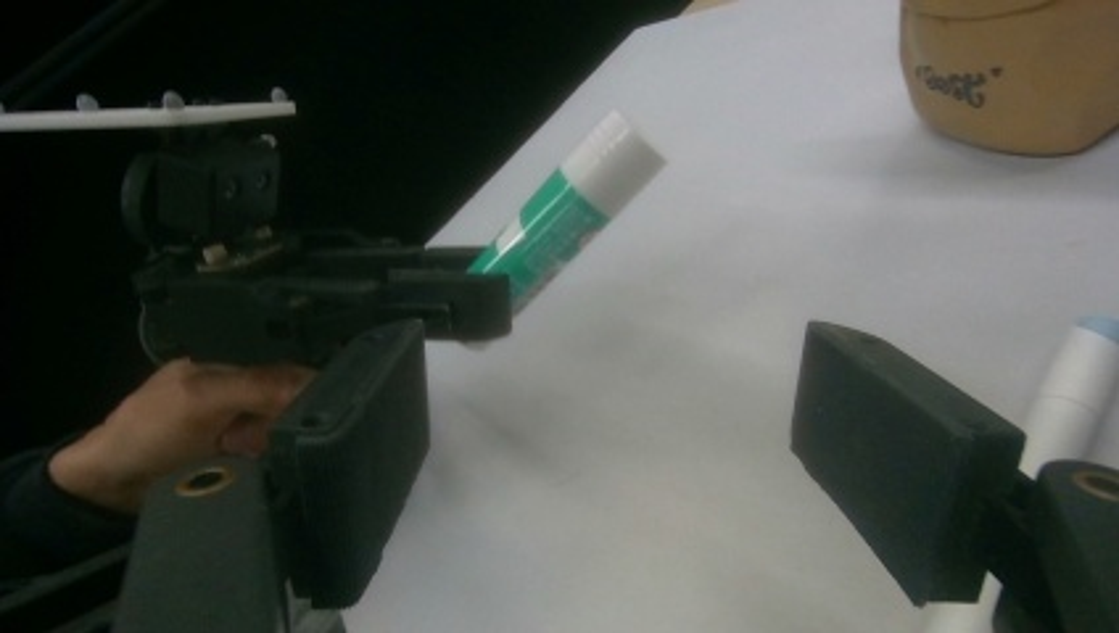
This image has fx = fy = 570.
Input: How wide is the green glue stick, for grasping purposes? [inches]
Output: Maybe 1in.
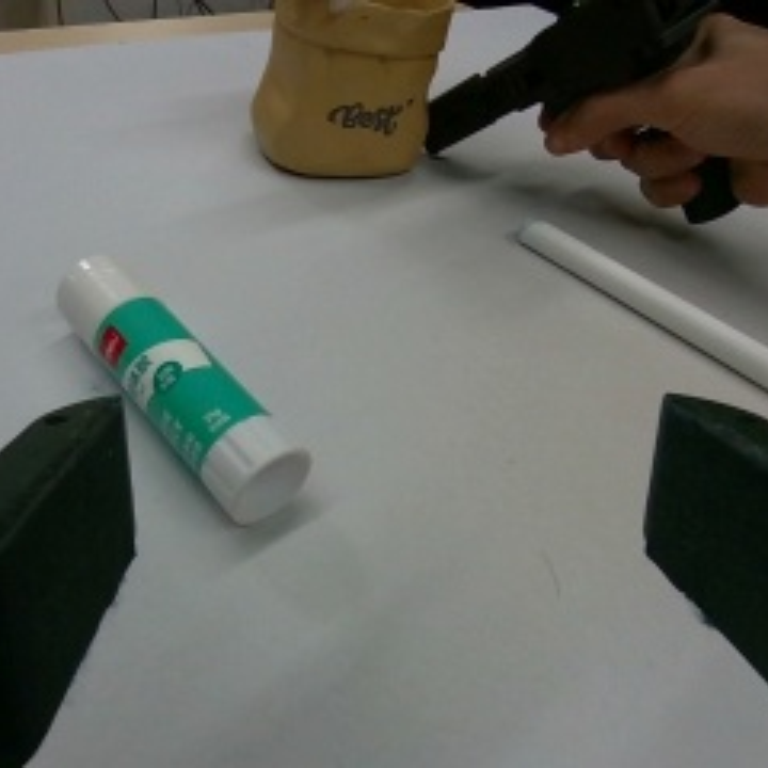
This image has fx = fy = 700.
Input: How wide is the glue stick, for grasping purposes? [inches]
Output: Maybe 1in.
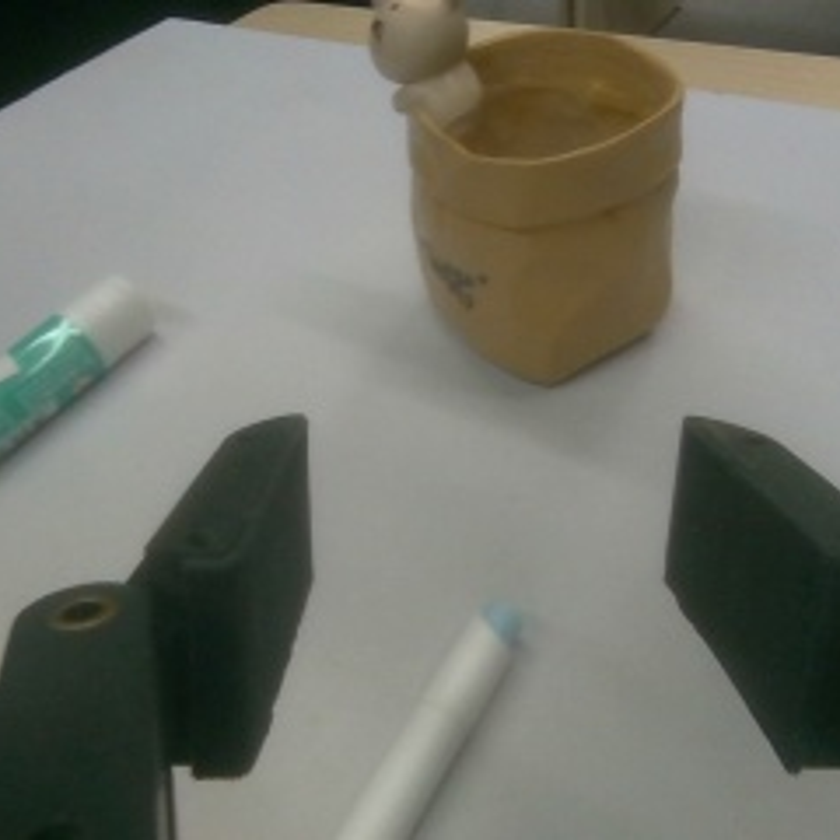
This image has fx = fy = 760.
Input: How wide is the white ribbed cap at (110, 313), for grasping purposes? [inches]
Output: Maybe 1in.
